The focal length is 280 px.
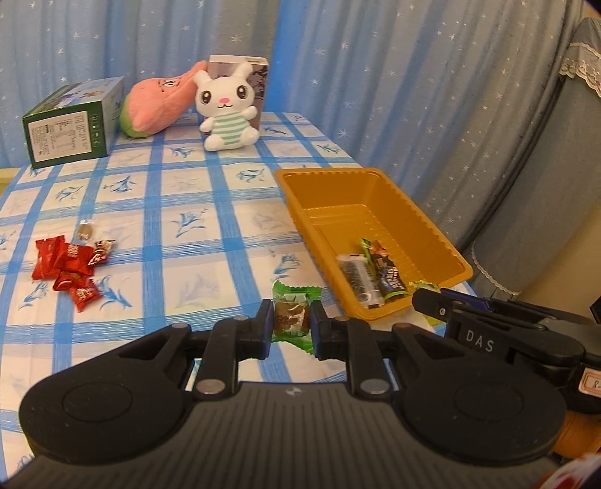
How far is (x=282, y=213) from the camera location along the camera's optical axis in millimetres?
460

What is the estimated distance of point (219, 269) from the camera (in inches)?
13.90

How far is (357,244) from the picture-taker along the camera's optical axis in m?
0.440

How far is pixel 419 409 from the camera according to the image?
1.92 inches

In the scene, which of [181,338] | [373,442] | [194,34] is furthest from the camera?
[194,34]

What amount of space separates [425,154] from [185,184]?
3.097 feet

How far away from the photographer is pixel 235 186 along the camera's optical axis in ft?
1.594

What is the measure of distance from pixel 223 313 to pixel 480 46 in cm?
115.2

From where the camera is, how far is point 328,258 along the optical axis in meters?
0.315

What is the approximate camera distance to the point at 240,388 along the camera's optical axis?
0.198 ft

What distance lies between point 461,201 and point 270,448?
54.70 inches

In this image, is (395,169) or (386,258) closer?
(386,258)

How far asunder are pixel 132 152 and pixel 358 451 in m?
0.632

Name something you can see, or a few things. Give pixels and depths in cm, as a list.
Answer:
- green-wrapped candy (292,315): 14.1 cm
- blue-checked tablecloth (188,226): 39.7 cm
- orange tray (443,245): 38.1 cm
- dark bar wrapper (387,273): 37.4 cm

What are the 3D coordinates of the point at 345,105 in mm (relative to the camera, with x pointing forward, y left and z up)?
(842, -170, 434)

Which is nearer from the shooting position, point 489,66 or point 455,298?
point 455,298

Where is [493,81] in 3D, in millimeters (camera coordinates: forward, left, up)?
(786, -810, 632)

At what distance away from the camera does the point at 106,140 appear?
1.543 feet
